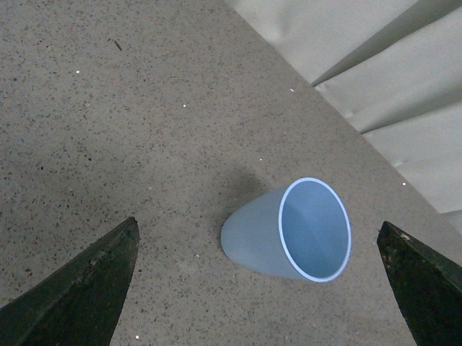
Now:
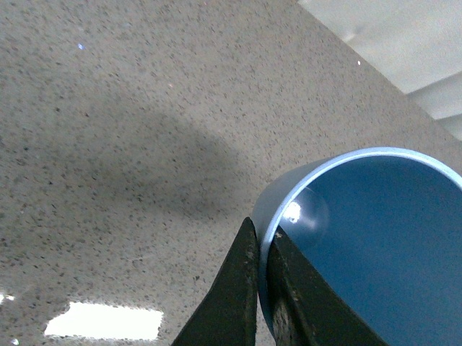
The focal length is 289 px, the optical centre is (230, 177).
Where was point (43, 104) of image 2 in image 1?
[215, 189]
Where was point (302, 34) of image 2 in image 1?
[365, 159]
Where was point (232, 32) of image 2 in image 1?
[321, 154]
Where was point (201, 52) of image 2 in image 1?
[302, 166]
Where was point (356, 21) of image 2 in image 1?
[406, 156]
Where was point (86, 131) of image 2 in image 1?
[234, 210]
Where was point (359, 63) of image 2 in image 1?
[405, 184]
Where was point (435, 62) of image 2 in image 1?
out of view
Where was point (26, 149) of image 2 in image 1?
[202, 217]
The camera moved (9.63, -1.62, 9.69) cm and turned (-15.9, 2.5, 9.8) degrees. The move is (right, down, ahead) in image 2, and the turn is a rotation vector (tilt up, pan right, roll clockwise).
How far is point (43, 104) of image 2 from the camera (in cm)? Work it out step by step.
Match in image 1: (215, 189)
Lens distortion: small
Corrected for the turn = (215, 189) rotated by (15.9, -2.5, -9.8) degrees = (197, 111)
Parallax in x = 197 − 43 = 154 px
Pixels from centre = 197 − 230 = -33 px
Depth = (focal length × move right − pixels from centre × move ahead) / parallax = (289 × 9.63 − (-33) × 9.69) / 154 = (2783.07 − (-319.77)) / 154 = 3102.84 / 154 = 20.1 cm
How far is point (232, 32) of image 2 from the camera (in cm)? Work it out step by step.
Match in image 1: (321, 154)
Lens distortion: small
Corrected for the turn = (321, 154) rotated by (15.9, -2.5, -9.8) degrees = (301, 55)
Parallax in x = 301 − 232 = 69 px
Pixels from centre = 301 − 230 = 71 px
Depth = (focal length × move right − pixels from centre × move ahead) / parallax = (289 × 9.63 − 71 × 9.69) / 69 = (2783.07 − 687.99) / 69 = 2095.08 / 69 = 30.4 cm
